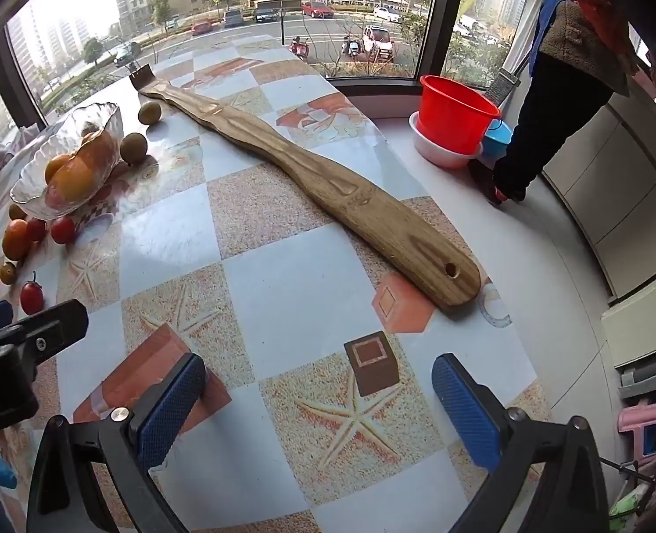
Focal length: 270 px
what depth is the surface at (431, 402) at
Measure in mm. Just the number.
102
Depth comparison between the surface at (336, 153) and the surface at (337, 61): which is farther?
surface at (337, 61)
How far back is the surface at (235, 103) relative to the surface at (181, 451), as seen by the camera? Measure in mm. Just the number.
120
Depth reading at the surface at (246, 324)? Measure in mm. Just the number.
117
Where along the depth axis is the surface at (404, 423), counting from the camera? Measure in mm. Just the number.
98
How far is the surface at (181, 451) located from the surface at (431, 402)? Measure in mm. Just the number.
115
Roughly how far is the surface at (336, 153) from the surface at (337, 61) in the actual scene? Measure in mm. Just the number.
1254
